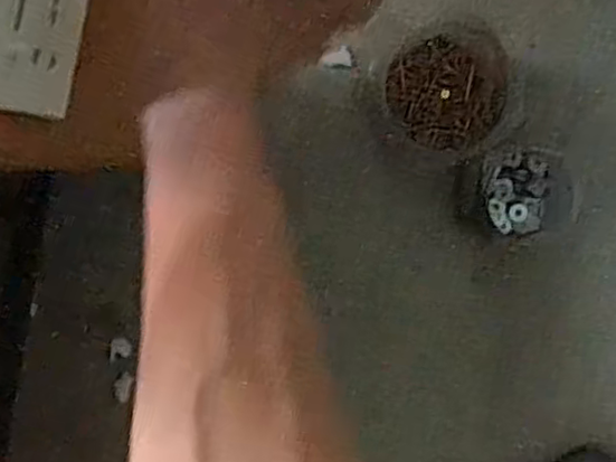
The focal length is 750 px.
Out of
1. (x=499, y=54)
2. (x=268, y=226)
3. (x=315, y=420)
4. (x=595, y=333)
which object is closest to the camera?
(x=315, y=420)

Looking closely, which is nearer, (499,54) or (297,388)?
(297,388)

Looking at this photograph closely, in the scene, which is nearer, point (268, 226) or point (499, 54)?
point (268, 226)

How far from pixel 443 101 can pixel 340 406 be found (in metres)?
0.564

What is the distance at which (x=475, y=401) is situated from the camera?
2.897 feet

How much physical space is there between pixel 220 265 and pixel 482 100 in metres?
0.571

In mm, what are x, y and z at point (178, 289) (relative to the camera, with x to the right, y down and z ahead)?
(-43, 19, 253)

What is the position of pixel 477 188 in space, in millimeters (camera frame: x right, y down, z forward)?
(179, -45, 793)

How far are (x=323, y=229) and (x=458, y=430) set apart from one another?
300mm

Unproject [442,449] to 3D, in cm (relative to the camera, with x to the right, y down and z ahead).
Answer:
(15.6, 25.3, 87.4)

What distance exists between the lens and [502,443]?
2.849 feet

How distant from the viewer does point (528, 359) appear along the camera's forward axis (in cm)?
86.4

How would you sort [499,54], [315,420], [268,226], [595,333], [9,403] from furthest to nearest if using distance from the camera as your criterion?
[595,333] > [499,54] > [9,403] > [268,226] > [315,420]

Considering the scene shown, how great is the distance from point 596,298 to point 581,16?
1.013ft

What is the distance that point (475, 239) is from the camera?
0.797 meters

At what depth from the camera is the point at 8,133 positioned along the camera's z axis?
0.311 metres

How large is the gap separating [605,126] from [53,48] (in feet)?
2.165

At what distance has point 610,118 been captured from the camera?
0.816 m

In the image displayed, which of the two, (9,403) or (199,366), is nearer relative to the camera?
(199,366)

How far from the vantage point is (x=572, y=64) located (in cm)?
80.4

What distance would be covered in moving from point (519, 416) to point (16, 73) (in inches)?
28.53

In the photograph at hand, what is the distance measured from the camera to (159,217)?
26.8 cm

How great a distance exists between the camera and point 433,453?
874 mm
